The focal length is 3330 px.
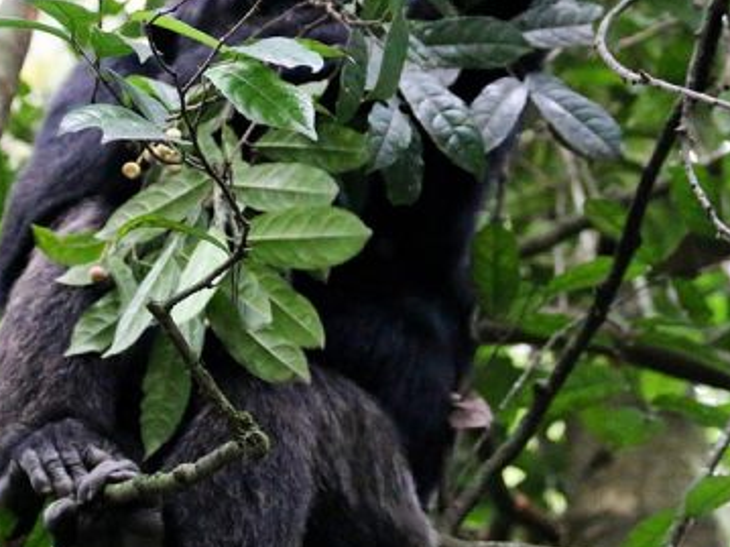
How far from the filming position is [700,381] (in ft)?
29.6

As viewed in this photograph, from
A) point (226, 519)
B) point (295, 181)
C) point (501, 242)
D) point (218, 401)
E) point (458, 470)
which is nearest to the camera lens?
point (218, 401)

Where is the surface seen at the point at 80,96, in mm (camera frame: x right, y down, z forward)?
(-683, -424, 7990)

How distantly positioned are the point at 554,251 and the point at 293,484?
13.0 ft

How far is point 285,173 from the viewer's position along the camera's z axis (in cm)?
544

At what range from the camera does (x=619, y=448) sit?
8.80m

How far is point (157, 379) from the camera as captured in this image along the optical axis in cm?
569

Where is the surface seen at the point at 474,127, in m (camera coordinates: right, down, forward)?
(0.19, -0.26, 5.84)

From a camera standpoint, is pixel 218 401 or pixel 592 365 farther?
pixel 592 365

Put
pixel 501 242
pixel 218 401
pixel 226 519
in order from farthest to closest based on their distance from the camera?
pixel 501 242, pixel 226 519, pixel 218 401

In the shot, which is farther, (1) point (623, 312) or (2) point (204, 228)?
(1) point (623, 312)

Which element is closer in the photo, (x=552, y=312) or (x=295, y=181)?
(x=295, y=181)

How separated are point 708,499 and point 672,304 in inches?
125

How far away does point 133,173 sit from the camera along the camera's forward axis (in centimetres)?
558

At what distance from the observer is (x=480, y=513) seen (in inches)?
417

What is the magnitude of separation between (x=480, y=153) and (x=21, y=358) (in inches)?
58.3

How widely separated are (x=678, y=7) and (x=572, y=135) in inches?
70.1

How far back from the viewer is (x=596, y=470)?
10.8 metres

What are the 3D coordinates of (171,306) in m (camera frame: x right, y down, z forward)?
(-0.26, 0.04, 4.56)

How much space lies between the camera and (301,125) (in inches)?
188

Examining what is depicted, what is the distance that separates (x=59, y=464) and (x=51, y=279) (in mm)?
1020

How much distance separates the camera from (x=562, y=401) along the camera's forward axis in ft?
26.5

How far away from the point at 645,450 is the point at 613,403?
975 millimetres
